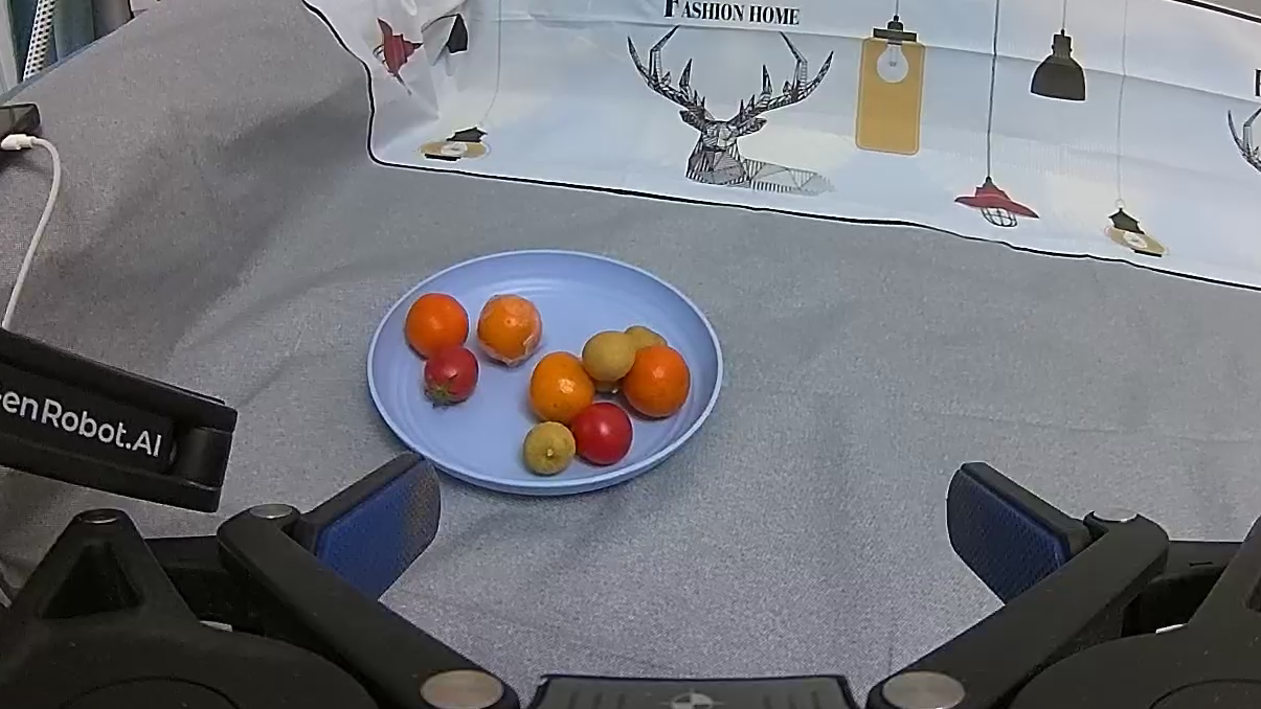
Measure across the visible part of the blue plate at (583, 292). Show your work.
Physical size ≈ 19.5 cm
Edge pixels: (367, 373), (722, 373)
Apparent size = 722 - 367 = 355 px
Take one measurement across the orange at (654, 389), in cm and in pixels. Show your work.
Physical size ≈ 3.8 cm
Edge pixels: (642, 413), (674, 350)
Apparent size = sqrt((674 - 642)^2 + (413 - 350)^2) = 71 px
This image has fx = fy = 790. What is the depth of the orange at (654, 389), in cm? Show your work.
Distance from the camera = focal length * physical size / apparent size = 790 * 3.8 / 71 = 42.3 cm
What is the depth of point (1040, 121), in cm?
68.5
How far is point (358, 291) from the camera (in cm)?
48.1
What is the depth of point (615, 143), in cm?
69.2
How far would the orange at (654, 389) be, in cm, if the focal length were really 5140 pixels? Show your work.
Distance from the camera = focal length * physical size / apparent size = 5140 * 3.8 / 71 = 275.1 cm
